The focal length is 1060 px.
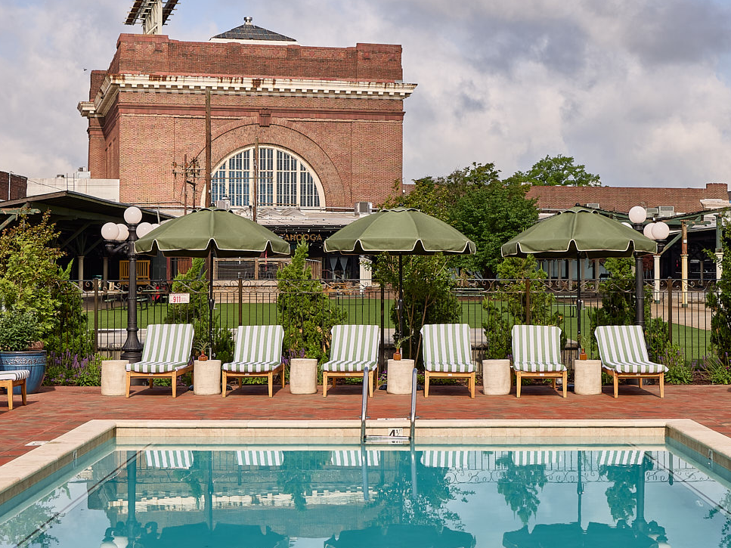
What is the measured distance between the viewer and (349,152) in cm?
5838

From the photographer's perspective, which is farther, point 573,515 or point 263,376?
point 263,376

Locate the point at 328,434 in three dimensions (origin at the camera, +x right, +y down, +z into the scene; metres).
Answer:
(-0.39, 1.70, 11.39)

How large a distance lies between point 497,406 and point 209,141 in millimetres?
23710

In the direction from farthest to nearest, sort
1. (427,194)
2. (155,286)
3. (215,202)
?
(215,202) → (427,194) → (155,286)

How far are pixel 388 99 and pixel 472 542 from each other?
172 ft

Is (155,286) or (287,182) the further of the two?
(287,182)

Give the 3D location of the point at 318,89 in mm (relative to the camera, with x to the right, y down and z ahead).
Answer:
(-2550, -10090, 57841)

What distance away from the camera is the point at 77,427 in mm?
11309

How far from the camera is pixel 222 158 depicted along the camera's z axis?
5728 centimetres

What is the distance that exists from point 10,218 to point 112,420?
10.1 metres

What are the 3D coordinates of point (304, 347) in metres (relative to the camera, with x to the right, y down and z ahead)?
(-0.90, 1.08, 15.84)

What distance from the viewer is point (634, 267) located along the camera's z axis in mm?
15933

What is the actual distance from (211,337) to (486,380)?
4.13 m

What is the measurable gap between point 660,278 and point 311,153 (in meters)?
22.1

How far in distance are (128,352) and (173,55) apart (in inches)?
1764

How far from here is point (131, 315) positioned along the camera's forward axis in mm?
15674

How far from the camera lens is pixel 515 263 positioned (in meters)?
15.8

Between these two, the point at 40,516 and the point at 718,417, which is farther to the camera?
the point at 718,417

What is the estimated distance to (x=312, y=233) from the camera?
50.2 m

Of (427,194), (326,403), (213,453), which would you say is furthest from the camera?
(427,194)

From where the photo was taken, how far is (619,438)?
11.4 m

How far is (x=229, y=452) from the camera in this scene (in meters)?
10.9
